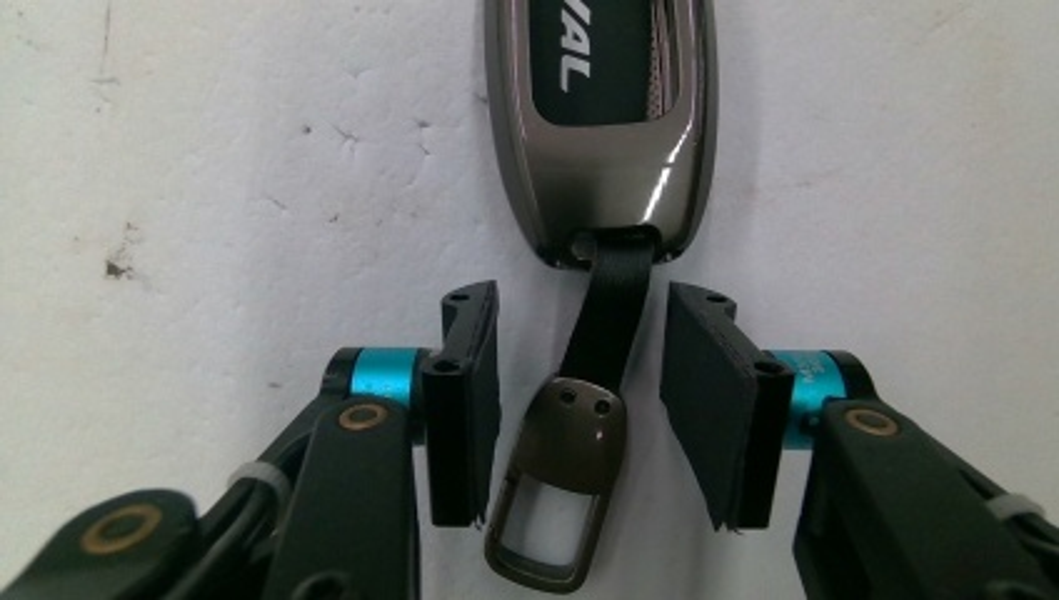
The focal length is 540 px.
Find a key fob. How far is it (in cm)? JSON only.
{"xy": [600, 68], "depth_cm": 9.8}
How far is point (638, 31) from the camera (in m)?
0.098
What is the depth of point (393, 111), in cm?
11.7
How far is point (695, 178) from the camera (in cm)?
9.7
